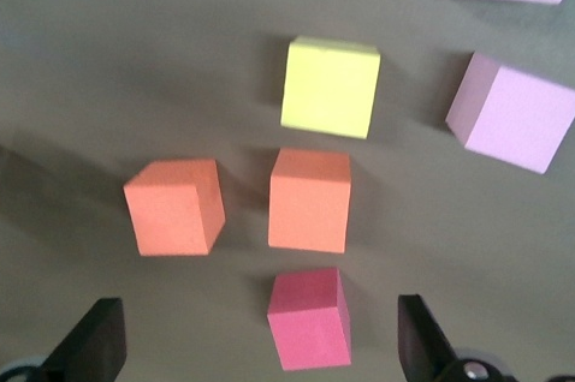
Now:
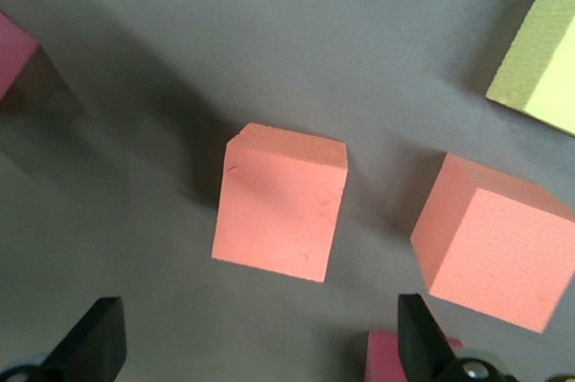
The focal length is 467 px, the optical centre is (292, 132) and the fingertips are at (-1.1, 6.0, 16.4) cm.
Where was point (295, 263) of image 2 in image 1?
[187, 246]
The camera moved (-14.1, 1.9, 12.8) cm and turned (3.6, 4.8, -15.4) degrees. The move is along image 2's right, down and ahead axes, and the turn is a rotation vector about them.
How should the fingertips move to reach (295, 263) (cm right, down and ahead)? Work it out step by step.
Match in image 1: (187, 246)
Lens distortion: small
Without the rotation = (187, 246) rotated by (-3.6, -4.8, 15.4) degrees = (111, 242)
Shift in x = 111 − 295 = -184 px
Pixels from centre = 111 − 292 = -181 px
Depth = (focal length × move right − pixels from centre × move ahead) ÷ shift = (467 × (-14.1) − (-181) × 12.8) ÷ (-184) = (-6584.7 − (-2316.8)) ÷ (-184) = -4267.9 ÷ (-184) = 23.2 cm
Right of the camera = (x − centre x) × depth ÷ focal length = (295 − 292) × 23.2 ÷ 467 = 0.1 cm
Down from the camera = (y − centre y) × depth ÷ focal length = (263 − 132) × 23.2 ÷ 467 = 6.5 cm
From the fingertips = (right, down, depth) − fingertips = (0.1, 6.5, 23.2) − (-1.1, 6.0, 16.4) = (1.2, 0.5, 6.8) cm
Is that point where the fingertips would close? no
